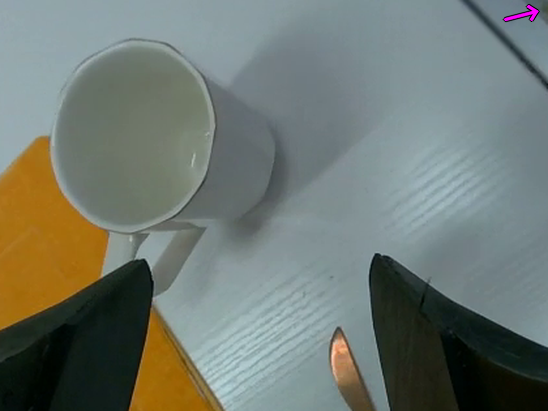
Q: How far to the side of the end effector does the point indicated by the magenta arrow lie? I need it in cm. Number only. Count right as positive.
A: 15.2
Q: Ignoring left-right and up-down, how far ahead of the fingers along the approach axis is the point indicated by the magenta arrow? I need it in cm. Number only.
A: 18.5
